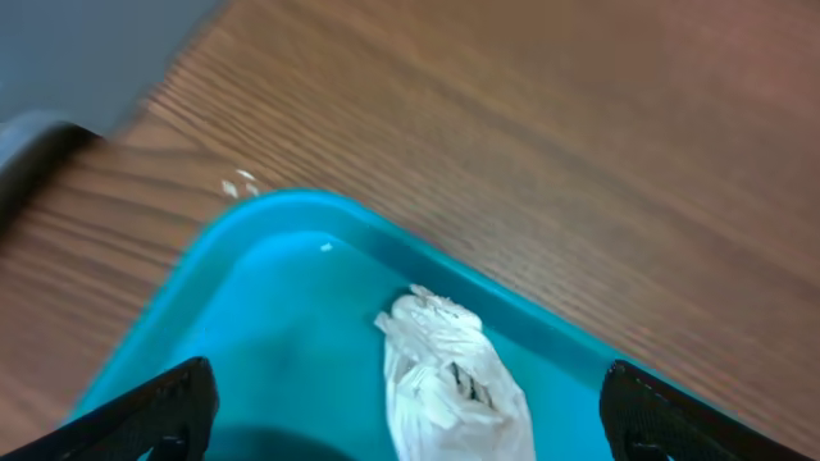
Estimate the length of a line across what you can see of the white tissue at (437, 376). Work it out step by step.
True span: about 4.8 cm
Opposite edges: (386, 383), (505, 368)
Span in pixels = sqrt((505 - 386)^2 + (383 - 368)^2) = 120 px
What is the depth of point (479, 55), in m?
0.21
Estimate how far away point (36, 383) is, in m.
0.17
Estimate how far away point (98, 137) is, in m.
0.19
